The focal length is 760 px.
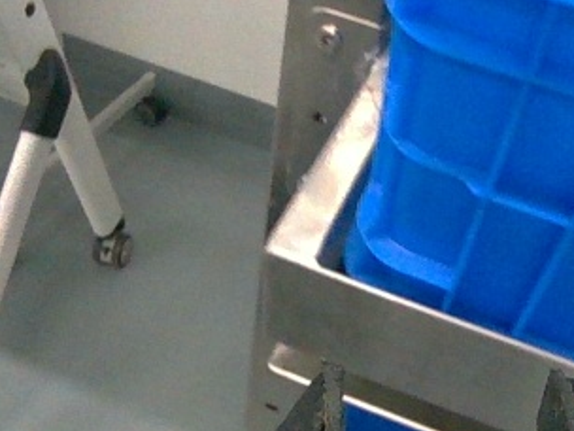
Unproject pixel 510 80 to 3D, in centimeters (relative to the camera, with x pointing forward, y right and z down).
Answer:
(20.5, 6.2, -3.7)

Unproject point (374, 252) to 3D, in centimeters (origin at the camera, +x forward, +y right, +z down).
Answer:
(28.2, 3.3, 1.4)

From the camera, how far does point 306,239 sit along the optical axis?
29.9 cm

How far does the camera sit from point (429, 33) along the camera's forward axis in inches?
8.10

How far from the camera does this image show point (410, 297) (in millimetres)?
291

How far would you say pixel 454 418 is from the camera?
33.6 centimetres

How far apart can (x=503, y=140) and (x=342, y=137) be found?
5.08 inches

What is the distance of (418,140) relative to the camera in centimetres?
23.8

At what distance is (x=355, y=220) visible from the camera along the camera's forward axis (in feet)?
1.001

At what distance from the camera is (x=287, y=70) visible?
0.406m

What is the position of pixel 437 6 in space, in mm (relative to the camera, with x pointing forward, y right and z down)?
(200, 40, -56)

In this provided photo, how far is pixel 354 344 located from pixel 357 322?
0.015m

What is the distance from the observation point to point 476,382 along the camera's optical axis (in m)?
0.291

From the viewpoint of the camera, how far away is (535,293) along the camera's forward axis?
256mm
